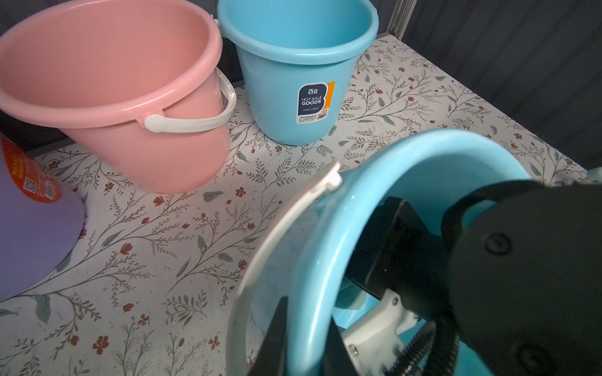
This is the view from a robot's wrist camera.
Range to the light blue plastic bucket at (423,143), in cm? Digits only. 8.9
What's the camera depth reading for point (219,125), in cm? Digits only. 25.5
How far does the light blue plastic bucket at (423,143) sit from point (393,53), in cm? Digits only. 62.7
Give the depth of point (393,53) relative to the camera. Give it in cm. Digits only. 58.2
